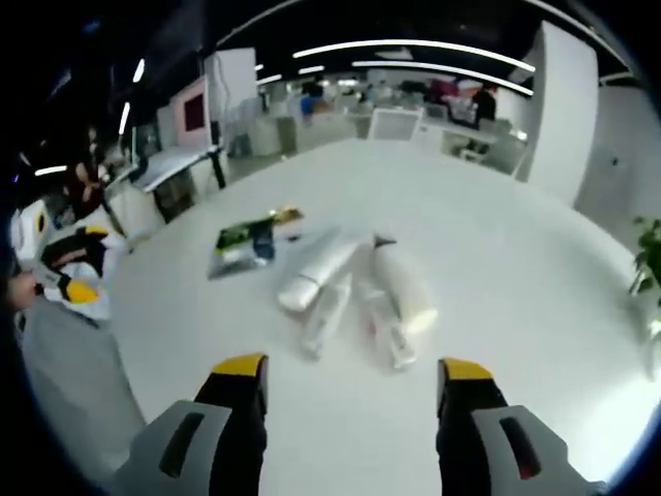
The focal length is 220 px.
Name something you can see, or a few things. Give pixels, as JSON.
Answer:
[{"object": "cluster mid-bench", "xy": [537, 310]}]

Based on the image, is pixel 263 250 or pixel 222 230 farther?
pixel 222 230

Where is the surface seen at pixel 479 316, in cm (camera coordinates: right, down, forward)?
(18.0, 7.6, 24.1)

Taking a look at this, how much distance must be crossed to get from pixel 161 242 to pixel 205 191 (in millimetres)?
1486

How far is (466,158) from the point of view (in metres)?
1.721

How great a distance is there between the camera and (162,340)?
0.706ft

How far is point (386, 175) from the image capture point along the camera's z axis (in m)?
0.593

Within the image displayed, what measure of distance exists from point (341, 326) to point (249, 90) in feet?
14.450

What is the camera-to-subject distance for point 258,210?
459 millimetres

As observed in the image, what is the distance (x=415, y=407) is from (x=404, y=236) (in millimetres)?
275

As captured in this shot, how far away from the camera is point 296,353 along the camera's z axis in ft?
0.723

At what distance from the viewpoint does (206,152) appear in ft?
1.672

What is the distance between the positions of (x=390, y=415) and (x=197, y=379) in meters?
0.215

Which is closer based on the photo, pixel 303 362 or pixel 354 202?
pixel 303 362

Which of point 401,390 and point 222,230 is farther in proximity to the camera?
point 222,230

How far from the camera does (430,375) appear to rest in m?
0.194

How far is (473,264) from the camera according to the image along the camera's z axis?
0.315 meters

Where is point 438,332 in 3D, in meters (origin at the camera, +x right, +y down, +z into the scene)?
(0.113, 0.087, 0.233)
